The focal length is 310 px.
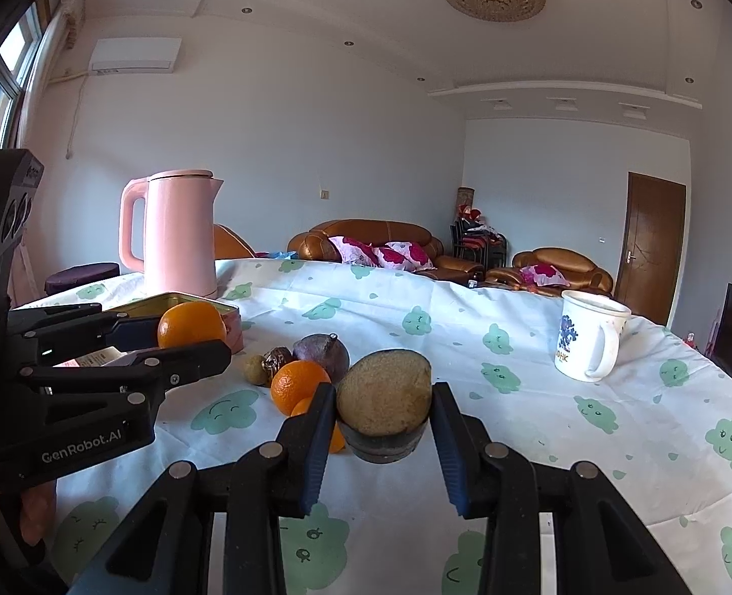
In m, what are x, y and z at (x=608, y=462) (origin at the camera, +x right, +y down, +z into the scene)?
(0.194, 0.131, 0.164)

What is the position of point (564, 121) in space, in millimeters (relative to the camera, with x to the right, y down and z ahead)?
(2759, -2554, 3215)

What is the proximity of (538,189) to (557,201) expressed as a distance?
1.098 feet

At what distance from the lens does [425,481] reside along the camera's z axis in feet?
0.556

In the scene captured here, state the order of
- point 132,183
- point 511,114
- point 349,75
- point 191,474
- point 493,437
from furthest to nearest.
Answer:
point 511,114
point 349,75
point 132,183
point 493,437
point 191,474

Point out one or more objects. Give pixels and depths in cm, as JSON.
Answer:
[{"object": "table", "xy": [528, 417], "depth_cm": 23.5}, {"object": "purple fruit", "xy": [322, 354], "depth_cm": 25.8}, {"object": "pink kettle", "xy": [174, 235], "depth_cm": 42.5}, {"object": "white mug", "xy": [588, 336], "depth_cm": 28.7}, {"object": "halved dark-skinned fruit", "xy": [385, 399], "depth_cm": 10.5}, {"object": "small yellow fruit", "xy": [255, 369], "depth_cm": 26.2}]

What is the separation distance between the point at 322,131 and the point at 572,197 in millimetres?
3273

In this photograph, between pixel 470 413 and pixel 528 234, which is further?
pixel 528 234

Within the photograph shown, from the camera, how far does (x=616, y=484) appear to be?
0.139 meters

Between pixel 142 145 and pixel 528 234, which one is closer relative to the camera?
pixel 142 145

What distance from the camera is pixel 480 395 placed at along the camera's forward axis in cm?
27.2

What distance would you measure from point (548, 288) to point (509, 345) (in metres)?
2.917

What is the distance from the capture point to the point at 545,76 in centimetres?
244.8

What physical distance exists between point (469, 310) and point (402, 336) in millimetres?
121

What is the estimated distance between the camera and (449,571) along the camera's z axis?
0.103 meters

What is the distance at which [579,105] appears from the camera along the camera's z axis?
2.669 meters

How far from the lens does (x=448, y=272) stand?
3.259 meters

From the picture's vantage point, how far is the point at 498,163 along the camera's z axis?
4.077m
